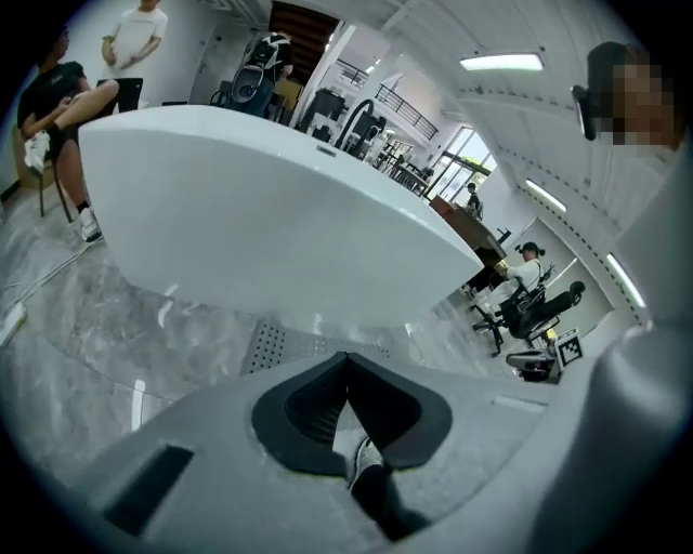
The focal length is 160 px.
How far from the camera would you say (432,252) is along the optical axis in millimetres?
476

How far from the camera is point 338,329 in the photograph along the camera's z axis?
2.462 ft

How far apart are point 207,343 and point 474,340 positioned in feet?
6.712

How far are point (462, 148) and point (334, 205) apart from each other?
349.75 inches

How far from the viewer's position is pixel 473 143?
4.646 metres

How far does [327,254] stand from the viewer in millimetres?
424

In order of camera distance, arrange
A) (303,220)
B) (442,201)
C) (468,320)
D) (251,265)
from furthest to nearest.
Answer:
(442,201)
(468,320)
(251,265)
(303,220)

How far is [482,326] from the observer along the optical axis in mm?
1417

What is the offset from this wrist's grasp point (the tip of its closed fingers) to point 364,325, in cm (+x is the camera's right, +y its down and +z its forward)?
(10.5, 21.7, 71.3)

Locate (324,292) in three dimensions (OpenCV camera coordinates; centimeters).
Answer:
(-6.2, 6.7, 55.3)

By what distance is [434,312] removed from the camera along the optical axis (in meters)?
1.270

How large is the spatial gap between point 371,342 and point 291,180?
78.3 centimetres

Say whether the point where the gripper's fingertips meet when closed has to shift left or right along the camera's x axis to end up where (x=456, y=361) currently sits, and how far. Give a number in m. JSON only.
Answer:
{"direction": "right", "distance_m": 0.842}

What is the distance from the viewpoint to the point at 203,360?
0.401 meters

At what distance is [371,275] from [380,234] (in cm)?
15.9

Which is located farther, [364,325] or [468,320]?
[468,320]

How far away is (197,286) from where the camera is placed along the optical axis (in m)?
0.437

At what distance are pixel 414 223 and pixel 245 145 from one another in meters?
0.397

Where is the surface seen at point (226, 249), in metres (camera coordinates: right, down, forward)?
(-0.288, -0.059, 0.357)

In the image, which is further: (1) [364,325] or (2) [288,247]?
(1) [364,325]

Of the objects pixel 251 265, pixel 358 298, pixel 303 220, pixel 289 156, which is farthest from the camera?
pixel 358 298

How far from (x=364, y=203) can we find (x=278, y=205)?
0.176 m

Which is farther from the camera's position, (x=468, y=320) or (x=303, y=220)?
(x=468, y=320)

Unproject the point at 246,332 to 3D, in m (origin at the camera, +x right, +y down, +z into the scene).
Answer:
(-0.359, 0.223, 0.541)

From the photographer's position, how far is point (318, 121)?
1831mm

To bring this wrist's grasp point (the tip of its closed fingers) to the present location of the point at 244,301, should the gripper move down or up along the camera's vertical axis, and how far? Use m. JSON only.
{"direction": "down", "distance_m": 0.047}

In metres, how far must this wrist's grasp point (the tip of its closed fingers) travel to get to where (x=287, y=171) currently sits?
0.298
